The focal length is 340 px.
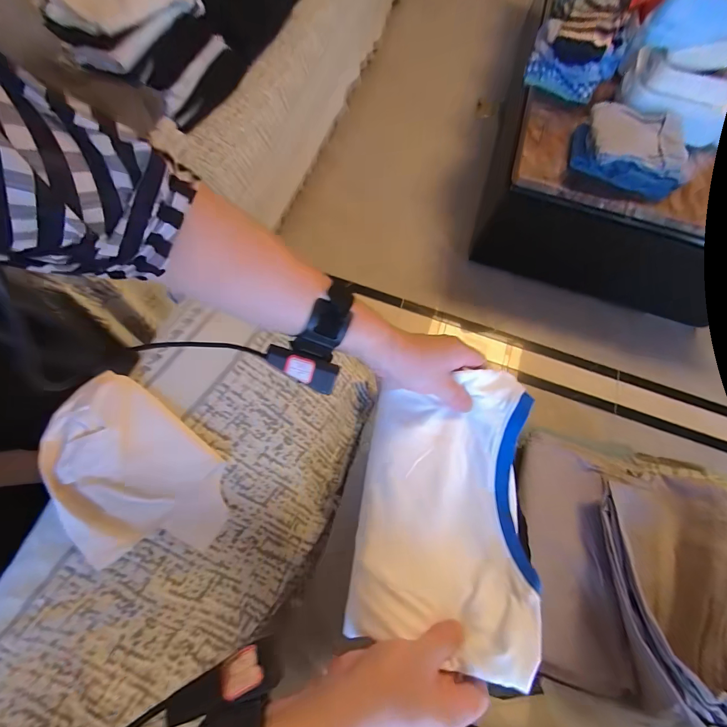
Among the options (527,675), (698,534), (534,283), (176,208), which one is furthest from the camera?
(534,283)

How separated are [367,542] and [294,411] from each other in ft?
0.916

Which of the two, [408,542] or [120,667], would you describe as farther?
[120,667]

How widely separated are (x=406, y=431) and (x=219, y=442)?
1.037 feet

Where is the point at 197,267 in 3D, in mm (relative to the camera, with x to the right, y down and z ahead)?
(-133, -77, 272)

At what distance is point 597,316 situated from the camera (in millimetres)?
1329

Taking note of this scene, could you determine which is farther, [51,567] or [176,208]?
[51,567]

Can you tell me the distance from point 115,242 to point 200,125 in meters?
0.886

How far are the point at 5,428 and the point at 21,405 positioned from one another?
4.4 centimetres

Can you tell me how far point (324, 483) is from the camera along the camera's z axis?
62.8 cm

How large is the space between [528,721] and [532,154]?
4.016 ft

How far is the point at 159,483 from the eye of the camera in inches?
19.04

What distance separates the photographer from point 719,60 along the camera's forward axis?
0.843 metres

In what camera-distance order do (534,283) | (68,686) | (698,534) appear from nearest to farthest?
(68,686) < (698,534) < (534,283)

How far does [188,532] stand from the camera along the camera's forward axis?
487 mm

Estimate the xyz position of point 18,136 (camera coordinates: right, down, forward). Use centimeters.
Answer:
(-16.4, -10.8, 16.1)

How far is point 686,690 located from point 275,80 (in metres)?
1.483

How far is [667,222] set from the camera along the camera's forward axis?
0.897m

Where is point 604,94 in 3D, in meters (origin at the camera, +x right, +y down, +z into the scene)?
(0.713, -0.795, 1.003)

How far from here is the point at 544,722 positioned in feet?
1.467

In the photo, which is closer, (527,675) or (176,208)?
(176,208)

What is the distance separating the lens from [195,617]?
18.67 inches

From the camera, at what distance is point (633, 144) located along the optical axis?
88.4cm
